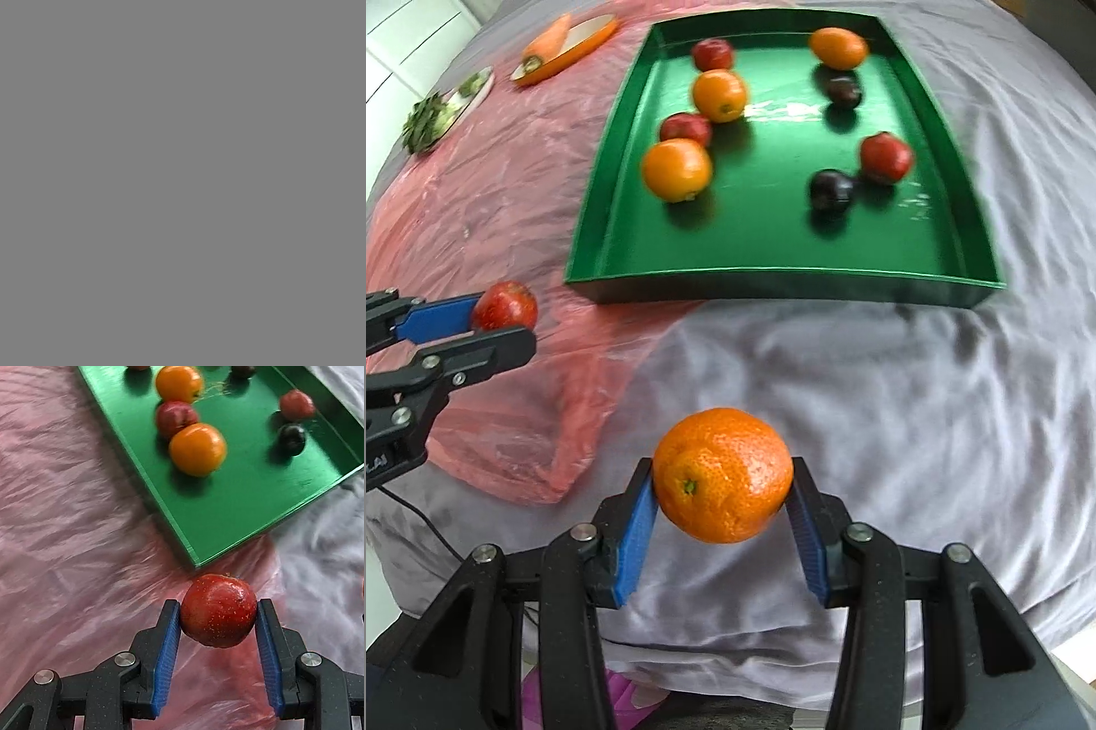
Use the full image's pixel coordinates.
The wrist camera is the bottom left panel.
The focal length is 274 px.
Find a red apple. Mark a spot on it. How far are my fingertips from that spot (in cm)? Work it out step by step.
Where the fingertips would meet: at (214, 607), depth ≈ 13.1 cm
Red apple: at (219, 609), depth ≈ 10.5 cm
Ahead = object depth - fingertip depth = 10.5 - 13.1 = -2.6 cm
Right of the fingertips ≈ 0.2 cm
Down from the fingertips ≈ -0.6 cm
Distance = √(ahead² + right² + down²) = √((-2.6)² + 0.2² + (-0.6)²) = 2.7 cm
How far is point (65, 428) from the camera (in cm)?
19.4
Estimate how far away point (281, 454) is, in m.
0.231
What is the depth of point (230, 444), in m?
0.222
